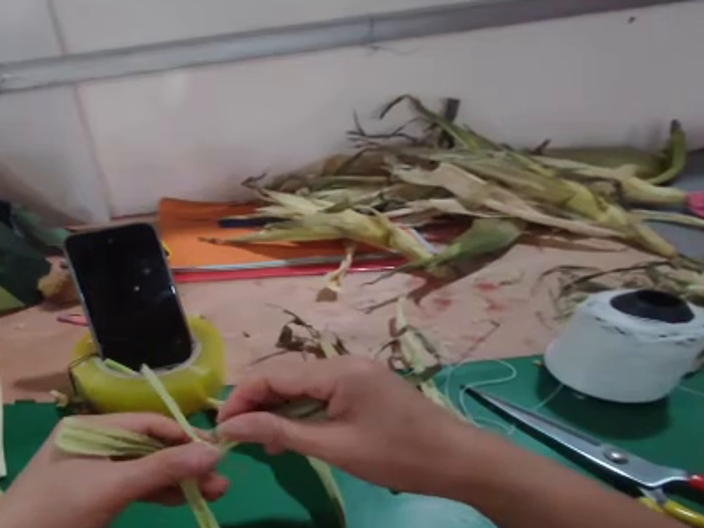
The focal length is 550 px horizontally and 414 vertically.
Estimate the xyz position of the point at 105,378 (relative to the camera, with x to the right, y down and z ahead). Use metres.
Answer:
(-0.180, 0.115, 0.376)

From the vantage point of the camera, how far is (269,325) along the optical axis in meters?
0.506

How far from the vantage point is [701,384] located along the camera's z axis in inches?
19.55

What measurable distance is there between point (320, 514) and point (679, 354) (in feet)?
0.868

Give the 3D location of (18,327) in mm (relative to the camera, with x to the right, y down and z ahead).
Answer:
(-326, 84, 475)

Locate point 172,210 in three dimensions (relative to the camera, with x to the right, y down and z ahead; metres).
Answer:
(-0.238, -0.098, 0.713)

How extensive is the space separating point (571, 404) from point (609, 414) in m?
0.022

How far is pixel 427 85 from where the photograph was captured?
73.6 centimetres

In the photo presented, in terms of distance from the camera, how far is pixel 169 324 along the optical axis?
0.407 m

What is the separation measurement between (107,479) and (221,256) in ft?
1.358

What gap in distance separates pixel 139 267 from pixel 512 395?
30.1 cm

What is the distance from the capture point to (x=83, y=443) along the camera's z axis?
0.765 feet

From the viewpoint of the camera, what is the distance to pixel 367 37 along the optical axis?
63.1cm

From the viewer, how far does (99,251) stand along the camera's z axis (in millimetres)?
381

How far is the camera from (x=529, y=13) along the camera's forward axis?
2.340 ft

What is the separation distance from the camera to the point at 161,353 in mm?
405
